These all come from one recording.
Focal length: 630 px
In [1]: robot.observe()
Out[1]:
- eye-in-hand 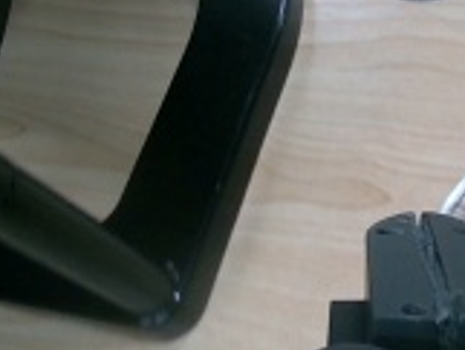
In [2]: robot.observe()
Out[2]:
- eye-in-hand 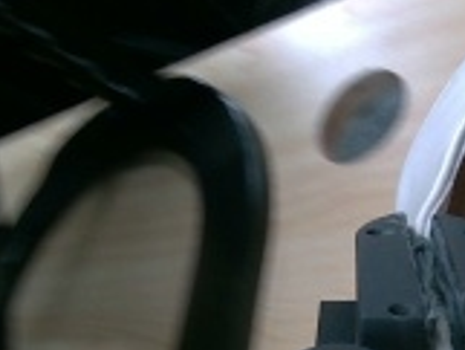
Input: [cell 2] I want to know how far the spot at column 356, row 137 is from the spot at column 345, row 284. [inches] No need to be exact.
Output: Approximately 3in.
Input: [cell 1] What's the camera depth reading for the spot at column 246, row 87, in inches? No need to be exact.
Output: It's 9in away.
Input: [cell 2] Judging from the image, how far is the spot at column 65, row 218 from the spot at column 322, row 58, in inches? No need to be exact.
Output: roughly 9in
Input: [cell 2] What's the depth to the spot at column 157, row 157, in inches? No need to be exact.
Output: Maybe 16in.
